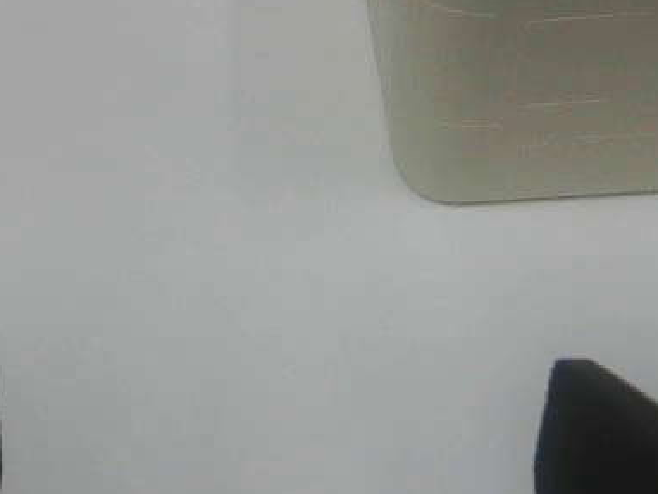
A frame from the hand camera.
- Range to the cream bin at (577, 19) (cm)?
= 33.1
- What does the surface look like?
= plain, smooth and whitish
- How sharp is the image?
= soft and slightly blurry
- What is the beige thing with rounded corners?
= a bin or container, partly in view
